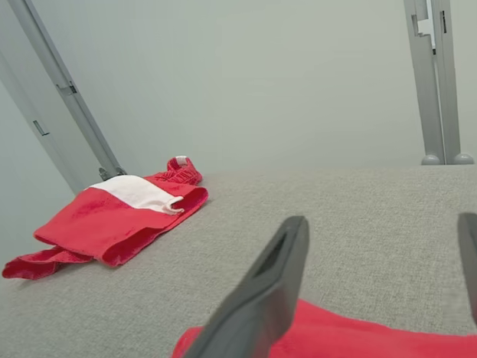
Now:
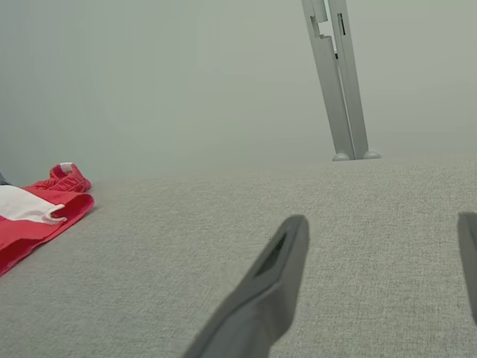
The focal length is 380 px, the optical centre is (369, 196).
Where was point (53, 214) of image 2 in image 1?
[173, 205]
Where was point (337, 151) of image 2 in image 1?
[427, 152]
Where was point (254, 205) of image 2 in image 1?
[361, 208]
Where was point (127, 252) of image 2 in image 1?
[242, 248]
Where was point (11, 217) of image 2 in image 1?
[135, 205]
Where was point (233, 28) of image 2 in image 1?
[333, 28]
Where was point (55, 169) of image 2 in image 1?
[171, 162]
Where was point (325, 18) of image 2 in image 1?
[425, 15]
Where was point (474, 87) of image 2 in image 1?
out of view
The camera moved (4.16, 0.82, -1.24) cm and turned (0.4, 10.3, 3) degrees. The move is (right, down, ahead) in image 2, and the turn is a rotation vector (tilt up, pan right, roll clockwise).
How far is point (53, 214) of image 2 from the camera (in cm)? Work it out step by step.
Match in image 1: (173, 205)
Lens distortion: too large to triangulate
Depth by eye ≈ 40.8 cm
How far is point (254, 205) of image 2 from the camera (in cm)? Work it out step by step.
Match in image 1: (361, 208)
Lens distortion: small
Corrected for the turn = (361, 208) rotated by (-0.4, -10.3, -3) degrees = (292, 213)
Disparity in x = 292 - 254 = 38 px
Pixels from centre = 292 - 369 = -77 px
Depth = (focal length * move right - pixels from centre * move ahead) / disparity = (380 * 4.16 - (-77) * (-1.24)) / 38 = (1580.8 - 95.48) / 38 = 1485.32 / 38 = 39.1 cm
